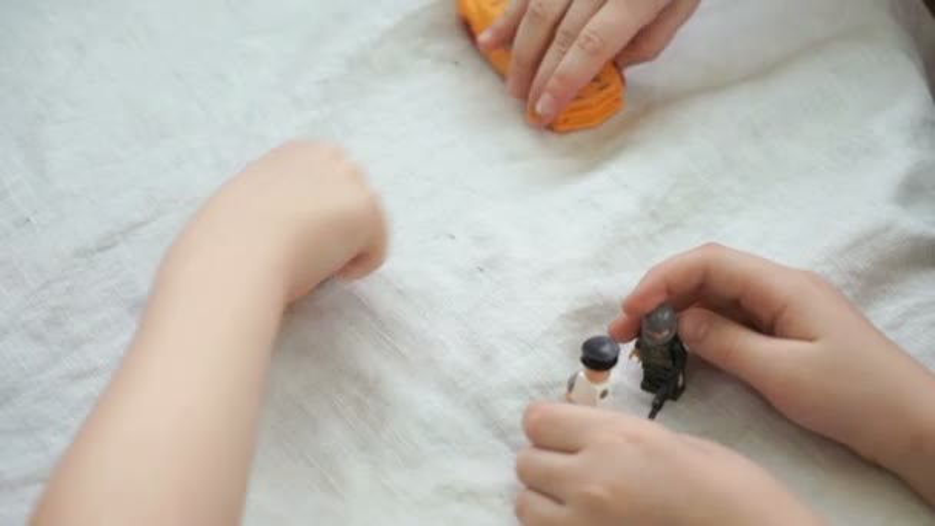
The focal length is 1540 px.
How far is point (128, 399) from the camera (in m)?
0.519
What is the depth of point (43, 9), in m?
0.702
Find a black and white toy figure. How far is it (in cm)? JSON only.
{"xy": [662, 357], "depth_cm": 57.5}
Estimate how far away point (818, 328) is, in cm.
57.5
